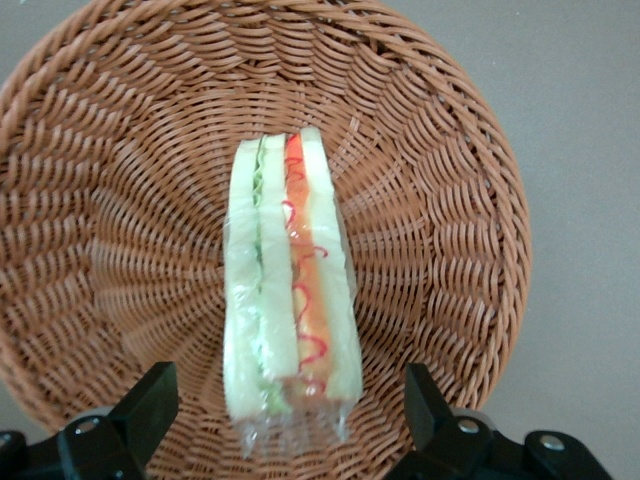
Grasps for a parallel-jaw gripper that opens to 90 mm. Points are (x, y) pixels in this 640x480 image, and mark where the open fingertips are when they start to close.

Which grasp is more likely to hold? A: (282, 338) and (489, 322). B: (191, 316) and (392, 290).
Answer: B

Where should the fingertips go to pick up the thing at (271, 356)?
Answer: [[204, 314], [378, 290]]

